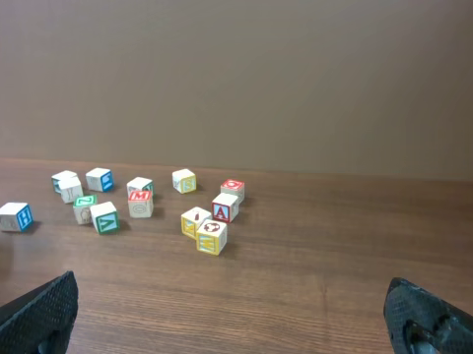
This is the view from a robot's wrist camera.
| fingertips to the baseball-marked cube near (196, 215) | 337 millimetres. |
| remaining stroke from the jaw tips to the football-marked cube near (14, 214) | 297 millimetres. |
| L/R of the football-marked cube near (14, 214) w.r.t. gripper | Left. |
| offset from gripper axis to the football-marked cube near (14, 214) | Left by 298 millimetres and down by 156 millimetres. |
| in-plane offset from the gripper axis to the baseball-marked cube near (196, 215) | Left by 49 millimetres and down by 155 millimetres. |
